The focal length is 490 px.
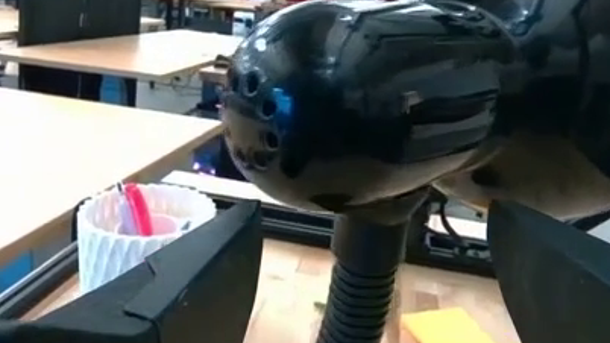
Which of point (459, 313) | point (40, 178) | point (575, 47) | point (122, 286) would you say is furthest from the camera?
point (40, 178)

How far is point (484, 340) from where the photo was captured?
1.656ft

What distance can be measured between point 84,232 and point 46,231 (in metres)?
0.33

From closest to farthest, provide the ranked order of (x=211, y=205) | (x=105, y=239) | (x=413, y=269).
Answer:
(x=105, y=239), (x=211, y=205), (x=413, y=269)

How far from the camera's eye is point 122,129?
114.0 centimetres

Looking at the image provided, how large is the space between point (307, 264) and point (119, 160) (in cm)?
50.7

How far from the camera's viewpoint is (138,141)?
1.07 m

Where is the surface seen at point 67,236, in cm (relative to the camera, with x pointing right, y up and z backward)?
(-34.1, -9.2, -73.8)

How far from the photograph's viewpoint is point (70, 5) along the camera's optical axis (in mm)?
2350

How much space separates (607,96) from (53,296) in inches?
21.27

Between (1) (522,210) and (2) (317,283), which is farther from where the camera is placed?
(2) (317,283)

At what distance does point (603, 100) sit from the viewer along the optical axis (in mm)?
120

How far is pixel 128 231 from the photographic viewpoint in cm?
47.1

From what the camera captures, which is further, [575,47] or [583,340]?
[575,47]

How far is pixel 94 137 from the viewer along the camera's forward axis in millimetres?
1072

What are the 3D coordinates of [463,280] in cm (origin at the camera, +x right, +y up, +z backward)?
(20.2, -13.7, -62.3)

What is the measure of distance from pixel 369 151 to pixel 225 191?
0.70m

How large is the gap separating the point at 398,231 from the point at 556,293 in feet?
0.14

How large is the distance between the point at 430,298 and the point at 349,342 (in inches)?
19.03

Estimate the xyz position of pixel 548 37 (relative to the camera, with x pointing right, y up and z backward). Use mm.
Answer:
(61, 34, -117)

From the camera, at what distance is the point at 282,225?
2.251 ft

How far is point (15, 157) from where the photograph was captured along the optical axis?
0.92 metres

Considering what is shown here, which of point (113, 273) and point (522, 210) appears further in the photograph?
point (113, 273)
